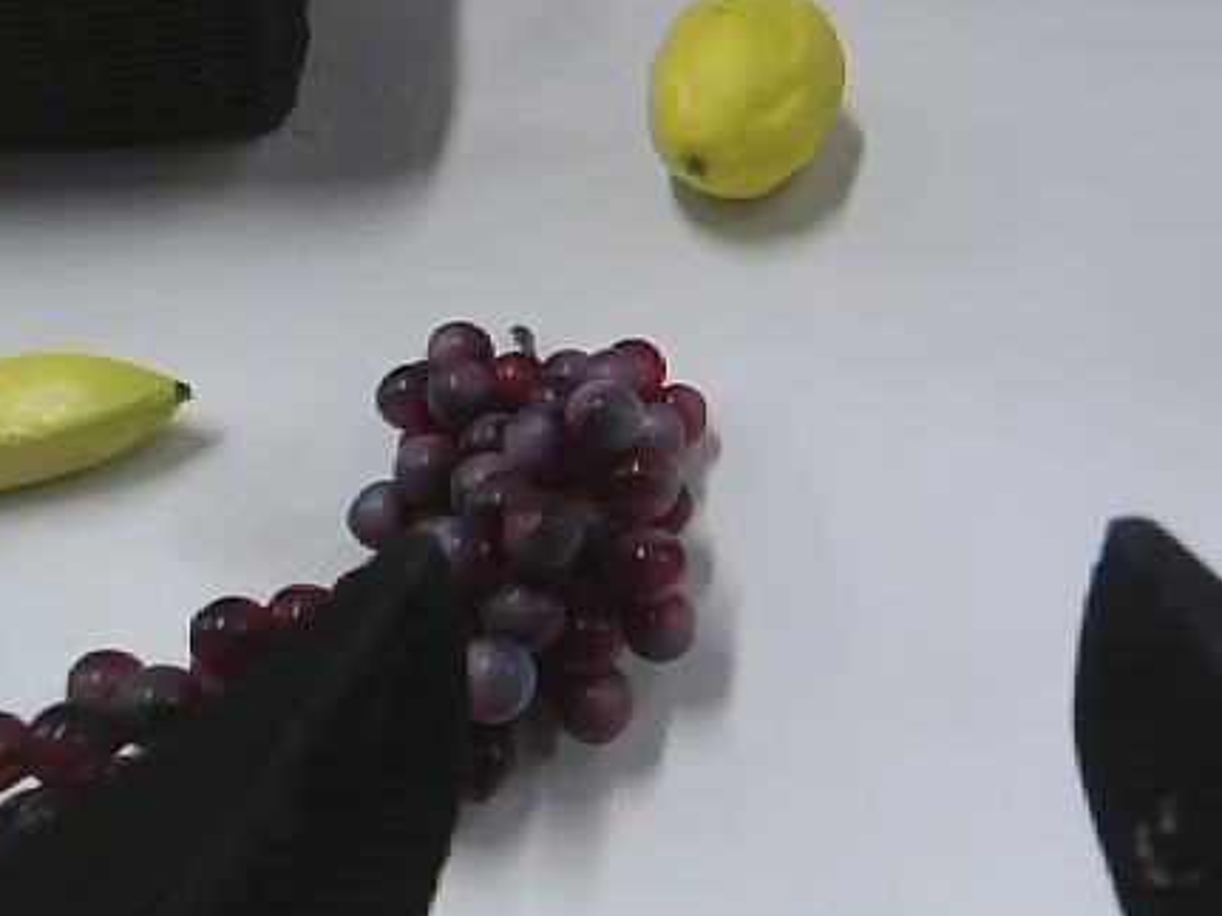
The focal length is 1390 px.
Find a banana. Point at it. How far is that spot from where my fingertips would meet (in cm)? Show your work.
Where the fingertips would meet: pixel (783, 642), depth ≈ 12.1 cm
Banana: pixel (26, 418), depth ≈ 36.0 cm
Ahead = object depth - fingertip depth = 36.0 - 12.1 = 23.9 cm
Right of the fingertips ≈ -19.6 cm
Down from the fingertips ≈ -0.8 cm
Straight-line distance = sqrt(ahead^2 + right^2 + down^2) = sqrt(23.9^2 + (-19.6)^2 + (-0.8)^2) = 30.9 cm
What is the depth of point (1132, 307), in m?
0.445
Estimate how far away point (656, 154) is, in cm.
47.1
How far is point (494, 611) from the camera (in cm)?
30.2
